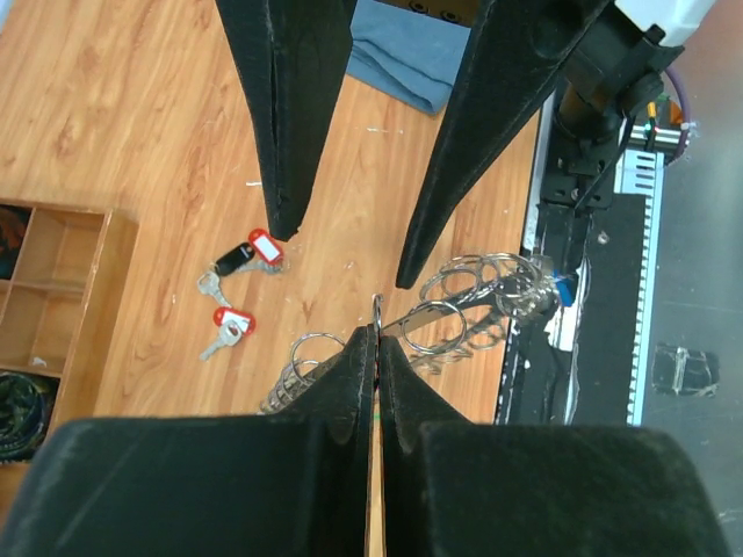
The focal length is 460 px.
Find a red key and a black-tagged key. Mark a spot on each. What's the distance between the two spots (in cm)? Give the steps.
Red key: at (261, 243), depth ≈ 48.9 cm
Black-tagged key: at (236, 258), depth ≈ 48.8 cm
Difference in the image plane ≈ 3.2 cm
Depth difference = 48.9 - 48.8 = 0.1 cm
Total distance = √(difference in the image plane² + depth difference²) = √(3.2² + 0.1²) = 3.2 cm
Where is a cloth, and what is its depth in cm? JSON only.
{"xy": [406, 52], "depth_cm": 50.6}
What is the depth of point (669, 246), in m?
0.448
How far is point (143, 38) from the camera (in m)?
0.571
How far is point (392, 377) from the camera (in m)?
0.099
